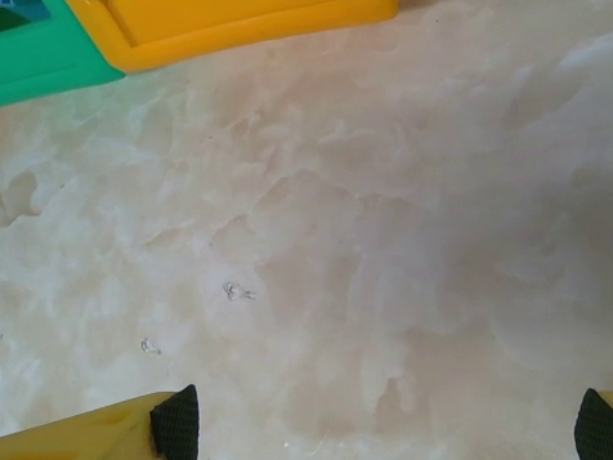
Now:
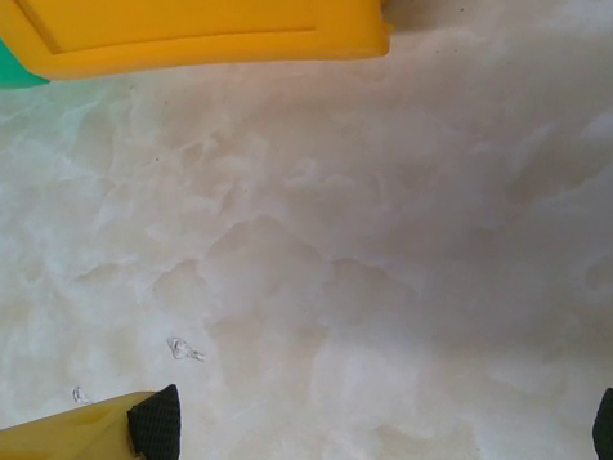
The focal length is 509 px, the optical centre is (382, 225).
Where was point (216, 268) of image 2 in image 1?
[263, 219]
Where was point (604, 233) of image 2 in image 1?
[583, 143]
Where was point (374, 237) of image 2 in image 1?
[395, 174]
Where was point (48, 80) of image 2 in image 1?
[124, 73]
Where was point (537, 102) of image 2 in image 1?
[520, 49]
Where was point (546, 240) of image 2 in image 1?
[536, 155]
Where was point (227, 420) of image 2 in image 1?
[277, 346]
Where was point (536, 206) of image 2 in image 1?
[526, 130]
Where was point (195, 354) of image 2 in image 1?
[247, 294]
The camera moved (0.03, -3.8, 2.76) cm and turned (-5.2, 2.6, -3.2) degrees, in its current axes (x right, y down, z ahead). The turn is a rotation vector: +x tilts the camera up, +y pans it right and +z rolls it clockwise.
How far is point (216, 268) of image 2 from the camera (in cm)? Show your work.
In image 1: (263, 219)
Lens distortion: small
Without the rotation = (263, 219) rotated by (5.2, -2.6, 3.2) degrees = (239, 165)
Disparity in y = 165 - 268 = -103 px
Pixels from centre = 165 - 225 = -60 px
Depth = (focal length × move down - pixels from centre × move ahead) / disparity = (509 × (-3.8) - (-60) × 2.76) / (-103) = (-1934.2 - (-165.6)) / (-103) = -1768.6 / (-103) = 17.2 cm
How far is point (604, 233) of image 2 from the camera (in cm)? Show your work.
In image 1: (583, 143)
Lens distortion: small
Without the rotation = (583, 143) rotated by (5.2, -2.6, 3.2) degrees = (566, 107)
Disparity in y = 107 - 233 = -126 px
Pixels from centre = 107 - 225 = -118 px
Depth = (focal length × move down - pixels from centre × move ahead) / disparity = (509 × (-3.8) - (-118) × 2.76) / (-126) = (-1934.2 - (-325.68)) / (-126) = -1608.52 / (-126) = 12.8 cm
